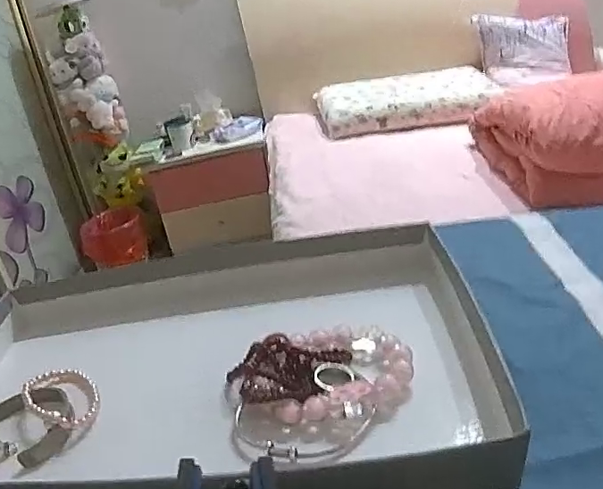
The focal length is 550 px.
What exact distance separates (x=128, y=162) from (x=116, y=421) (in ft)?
6.437

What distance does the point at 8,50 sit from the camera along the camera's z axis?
6.161 feet

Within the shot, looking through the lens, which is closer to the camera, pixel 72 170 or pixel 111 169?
pixel 111 169

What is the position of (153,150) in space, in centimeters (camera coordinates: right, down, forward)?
(-55.6, -37.3, 204.2)

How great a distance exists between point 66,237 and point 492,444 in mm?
2234

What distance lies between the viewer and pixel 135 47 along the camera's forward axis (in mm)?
2137

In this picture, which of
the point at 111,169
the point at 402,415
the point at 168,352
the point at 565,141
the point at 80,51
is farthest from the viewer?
the point at 111,169

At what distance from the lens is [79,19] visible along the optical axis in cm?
191.6

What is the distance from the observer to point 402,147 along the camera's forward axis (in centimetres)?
166.3

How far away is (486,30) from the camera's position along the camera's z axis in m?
2.020

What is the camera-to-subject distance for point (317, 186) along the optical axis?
147.8 cm

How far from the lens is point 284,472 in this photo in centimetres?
19.0

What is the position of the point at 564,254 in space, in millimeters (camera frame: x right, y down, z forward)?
(194, 1, 374)

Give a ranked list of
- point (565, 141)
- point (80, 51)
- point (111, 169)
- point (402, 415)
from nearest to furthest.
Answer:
point (402, 415), point (565, 141), point (80, 51), point (111, 169)

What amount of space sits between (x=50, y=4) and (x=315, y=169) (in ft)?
4.646

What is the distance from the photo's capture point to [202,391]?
0.969 feet

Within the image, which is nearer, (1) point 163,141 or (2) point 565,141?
(2) point 565,141

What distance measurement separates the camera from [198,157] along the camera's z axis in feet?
6.533

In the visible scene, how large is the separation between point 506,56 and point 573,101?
1004 mm

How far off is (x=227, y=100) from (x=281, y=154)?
0.615m

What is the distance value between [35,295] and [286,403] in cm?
24.4

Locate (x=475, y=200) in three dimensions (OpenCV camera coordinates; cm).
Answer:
(41.2, -11.4, 125.7)

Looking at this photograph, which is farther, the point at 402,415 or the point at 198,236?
the point at 198,236
